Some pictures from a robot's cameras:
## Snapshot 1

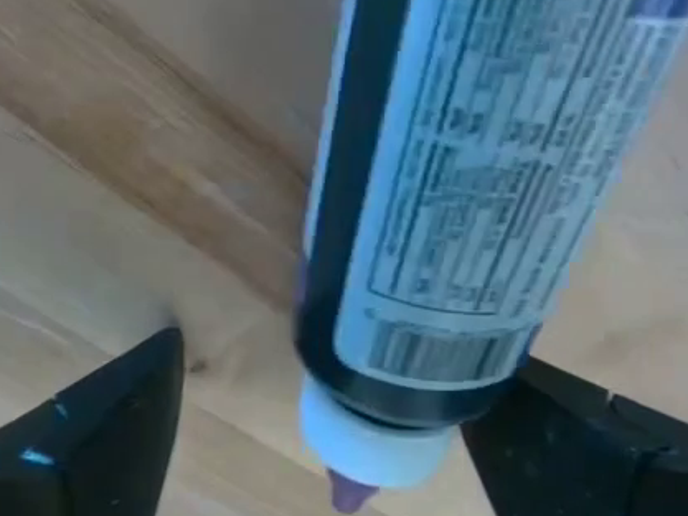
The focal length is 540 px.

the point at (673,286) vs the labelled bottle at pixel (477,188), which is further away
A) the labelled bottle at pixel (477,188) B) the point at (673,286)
B) the point at (673,286)
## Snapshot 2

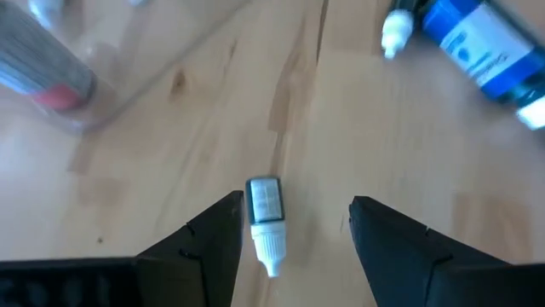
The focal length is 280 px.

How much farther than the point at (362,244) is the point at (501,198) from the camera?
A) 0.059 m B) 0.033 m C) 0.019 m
A) 0.059 m
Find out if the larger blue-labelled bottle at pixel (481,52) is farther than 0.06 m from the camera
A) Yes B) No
A) Yes
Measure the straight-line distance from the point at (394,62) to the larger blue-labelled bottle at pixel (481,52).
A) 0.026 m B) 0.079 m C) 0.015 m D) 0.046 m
D) 0.046 m
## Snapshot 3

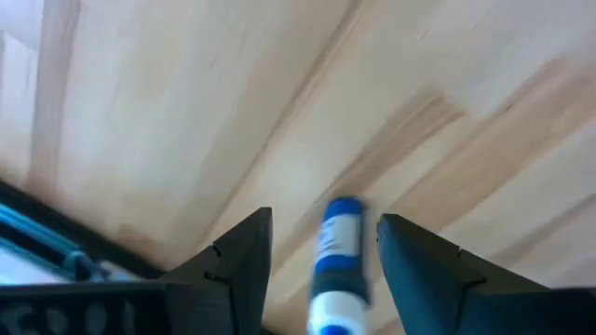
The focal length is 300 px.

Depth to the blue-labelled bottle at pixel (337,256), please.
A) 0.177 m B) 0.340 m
A) 0.177 m
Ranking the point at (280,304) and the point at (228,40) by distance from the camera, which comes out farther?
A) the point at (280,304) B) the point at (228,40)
A) the point at (280,304)
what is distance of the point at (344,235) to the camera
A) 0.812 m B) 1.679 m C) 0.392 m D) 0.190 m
D) 0.190 m
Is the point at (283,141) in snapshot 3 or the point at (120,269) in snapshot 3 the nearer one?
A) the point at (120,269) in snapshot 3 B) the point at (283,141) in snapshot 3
B) the point at (283,141) in snapshot 3
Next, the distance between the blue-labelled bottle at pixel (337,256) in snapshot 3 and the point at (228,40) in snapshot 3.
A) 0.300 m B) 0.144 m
B) 0.144 m
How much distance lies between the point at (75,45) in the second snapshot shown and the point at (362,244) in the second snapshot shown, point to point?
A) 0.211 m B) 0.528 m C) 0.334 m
A) 0.211 m
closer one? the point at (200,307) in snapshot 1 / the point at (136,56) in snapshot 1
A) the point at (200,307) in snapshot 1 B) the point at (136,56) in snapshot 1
B) the point at (136,56) in snapshot 1
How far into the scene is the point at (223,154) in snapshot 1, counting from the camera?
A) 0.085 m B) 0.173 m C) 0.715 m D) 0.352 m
A) 0.085 m
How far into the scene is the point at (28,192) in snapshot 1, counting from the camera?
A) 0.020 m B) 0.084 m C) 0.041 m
B) 0.084 m
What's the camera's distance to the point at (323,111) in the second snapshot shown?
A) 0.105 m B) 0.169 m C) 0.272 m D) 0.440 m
B) 0.169 m
